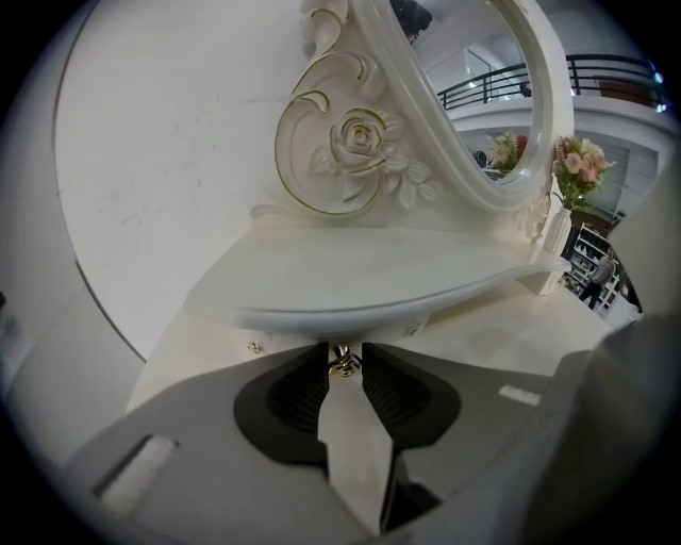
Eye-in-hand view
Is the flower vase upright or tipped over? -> Upright.
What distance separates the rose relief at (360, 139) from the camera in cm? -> ~12.6 cm
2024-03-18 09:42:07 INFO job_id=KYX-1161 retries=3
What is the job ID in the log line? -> The job ID is KYX-1161.
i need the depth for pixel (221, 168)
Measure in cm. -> ~15.6 cm
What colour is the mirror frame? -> The mirror frame is white.
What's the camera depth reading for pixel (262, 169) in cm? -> ~16.6 cm
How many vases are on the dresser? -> Just one.
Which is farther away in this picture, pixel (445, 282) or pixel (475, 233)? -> pixel (475, 233)
